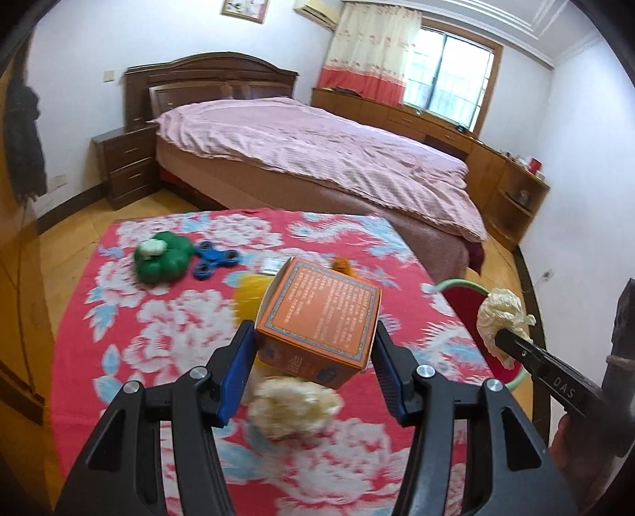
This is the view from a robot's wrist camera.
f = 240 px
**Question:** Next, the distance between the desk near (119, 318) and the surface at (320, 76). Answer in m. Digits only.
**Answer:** 3.782

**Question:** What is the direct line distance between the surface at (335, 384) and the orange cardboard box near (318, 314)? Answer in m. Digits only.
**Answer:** 0.040

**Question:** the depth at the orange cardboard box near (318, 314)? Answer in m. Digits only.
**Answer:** 0.100

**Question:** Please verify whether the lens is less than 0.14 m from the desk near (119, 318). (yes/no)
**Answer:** No.

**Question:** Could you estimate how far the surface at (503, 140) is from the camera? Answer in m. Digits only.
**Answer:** 2.168

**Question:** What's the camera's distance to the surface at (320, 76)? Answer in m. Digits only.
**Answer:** 2.776

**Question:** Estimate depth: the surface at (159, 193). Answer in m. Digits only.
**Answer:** 1.462

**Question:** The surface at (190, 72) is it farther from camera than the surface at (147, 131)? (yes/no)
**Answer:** Yes.

